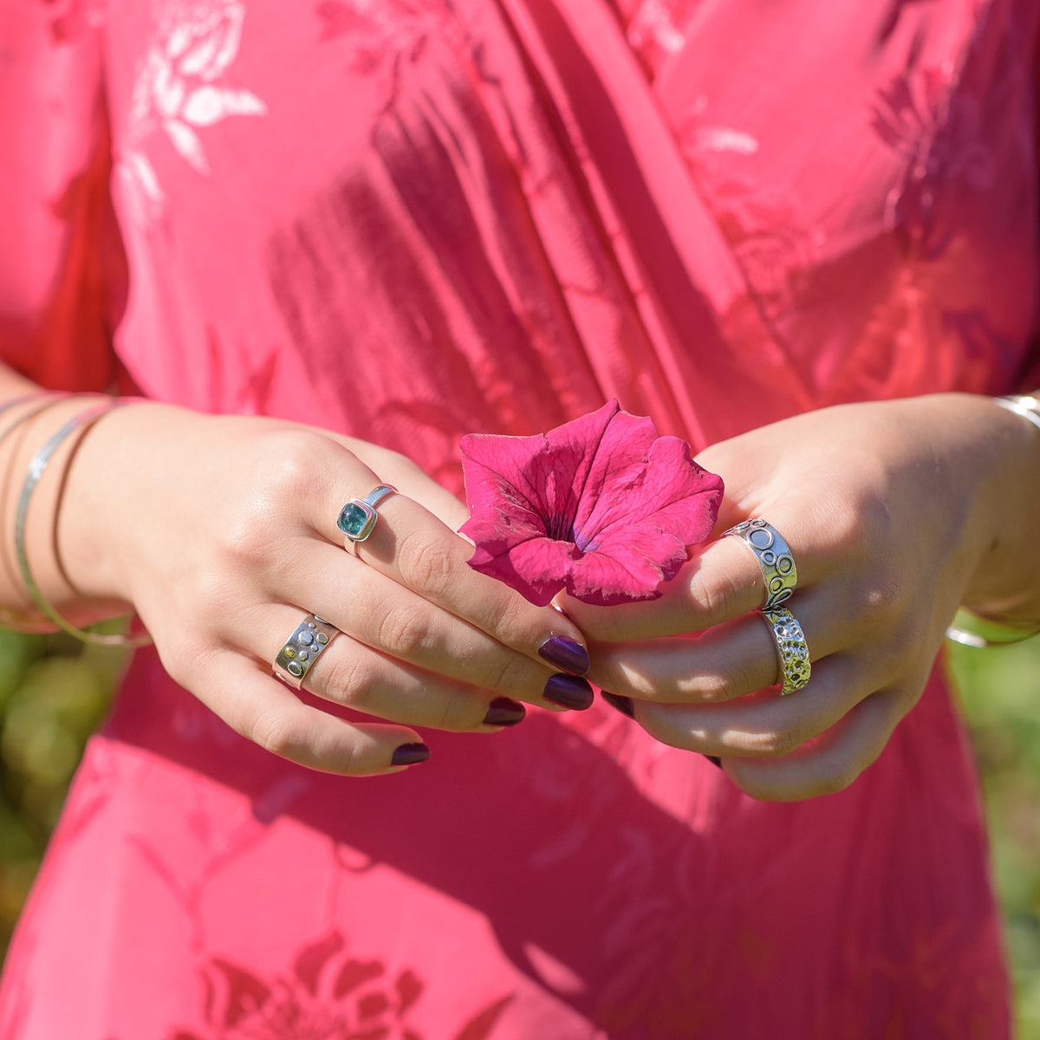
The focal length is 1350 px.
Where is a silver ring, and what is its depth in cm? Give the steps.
Position in the image: (770, 558)
Opposite edges: (750, 520), (787, 599)
Size in pixels = √((787 - 750)² + (599 - 520)²) = 87 px
True size ≈ 2.3 cm
Distance = focal length · true size / size in pixels = 1350 · 2.3 / 87 = 35.7 cm
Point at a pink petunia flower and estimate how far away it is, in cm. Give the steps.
Position in the image: (586, 506)
Opposite edges: (469, 510), (717, 504)
Size in pixels = √((717 - 469)² + (510 - 504)²) = 248 px
True size ≈ 6.4 cm
Distance = focal length · true size / size in pixels = 1350 · 6.4 / 248 = 34.8 cm
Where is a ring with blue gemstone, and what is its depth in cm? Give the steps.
Position in the image: (362, 516)
Opposite edges: (347, 547), (384, 484)
Size in pixels = √((384 - 347)² + (547 - 484)²) = 73 px
True size ≈ 1.9 cm
Distance = focal length · true size / size in pixels = 1350 · 1.9 / 73 = 35.1 cm
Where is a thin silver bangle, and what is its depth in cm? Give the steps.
Position in the image: (19, 534)
Opposite edges: (54, 433), (74, 638)
Size in pixels = √((74 - 54)² + (638 - 433)²) = 206 px
True size ≈ 6.7 cm
Distance = focal length · true size / size in pixels = 1350 · 6.7 / 206 = 43.9 cm
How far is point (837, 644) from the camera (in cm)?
37.3
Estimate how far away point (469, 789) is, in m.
0.438
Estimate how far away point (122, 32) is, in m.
0.459
